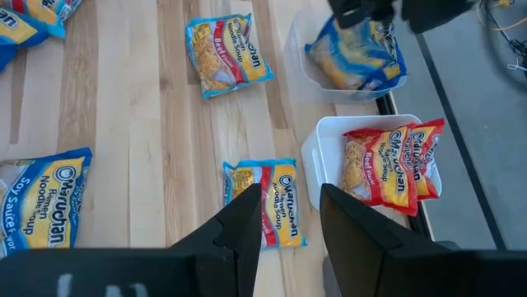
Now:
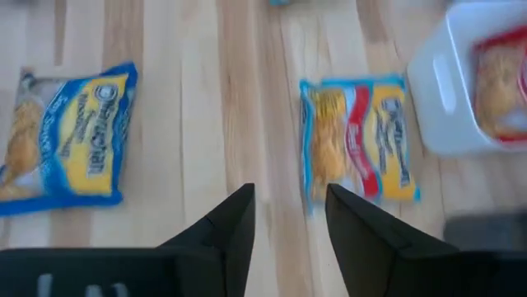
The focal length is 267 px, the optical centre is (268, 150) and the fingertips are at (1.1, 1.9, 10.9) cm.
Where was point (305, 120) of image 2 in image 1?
[227, 191]
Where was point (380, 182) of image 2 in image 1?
[277, 235]
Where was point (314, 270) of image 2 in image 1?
out of view
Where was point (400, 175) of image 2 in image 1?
[290, 229]
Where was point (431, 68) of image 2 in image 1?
[311, 154]
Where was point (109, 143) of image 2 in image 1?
[68, 215]
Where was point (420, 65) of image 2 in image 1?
[306, 151]
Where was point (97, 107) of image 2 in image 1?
[58, 186]
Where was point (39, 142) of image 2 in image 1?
[3, 219]
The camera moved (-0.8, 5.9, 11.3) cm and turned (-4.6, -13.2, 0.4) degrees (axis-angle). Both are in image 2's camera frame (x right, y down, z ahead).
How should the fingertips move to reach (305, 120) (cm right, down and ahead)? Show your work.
Same point in image 1: (227, 191)
Lens distortion: small
Corrected for the turn = (227, 191) rotated by (4.6, 13.2, -0.4) degrees = (289, 169)
Parallax in y = 169 - 120 = 49 px
Pixels from centre = 169 - 150 = 19 px
Depth = (focal length * move down - pixels from centre * move ahead) / parallax = (267 * 5.9 - 19 * 11.3) / 49 = (1575.3 - 214.7) / 49 = 1360.6 / 49 = 27.8 cm
Right of the camera = (x - centre x) * depth / focal length = (305 - 268) * 27.8 / 267 = 3.9 cm
Down from the camera = (y - centre y) * depth / focal length = (120 - 150) * 27.8 / 267 = -3.1 cm
From the fingertips = (right, down, depth) - fingertips = (3.9, -3.1, 27.8) - (1.1, 1.9, 10.9) = (2.8, -5.0, 16.9) cm
Would the fingertips close on that exact spot? no
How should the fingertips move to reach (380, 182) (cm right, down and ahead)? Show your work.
Same point in image 1: (277, 235)
Lens distortion: small
Corrected for the turn = (277, 235) rotated by (4.6, 13.2, -0.4) degrees = (340, 214)
Parallax in x = 340 - 380 = -40 px
Pixels from centre = 340 - 268 = 72 px
Depth = (focal length * move right - pixels from centre * move ahead) / parallax = (267 * (-0.8) - 72 * 11.3) / (-40) = (-213.6 - 813.6) / (-40) = -1027.2 / (-40) = 25.7 cm
Right of the camera = (x - centre x) * depth / focal length = (380 - 268) * 25.7 / 267 = 10.8 cm
Down from the camera = (y - centre y) * depth / focal length = (182 - 150) * 25.7 / 267 = 3.1 cm
From the fingertips = (right, down, depth) - fingertips = (10.8, 3.1, 25.7) - (1.1, 1.9, 10.9) = (9.7, 1.2, 14.8) cm
Would the fingertips close on that exact spot? no
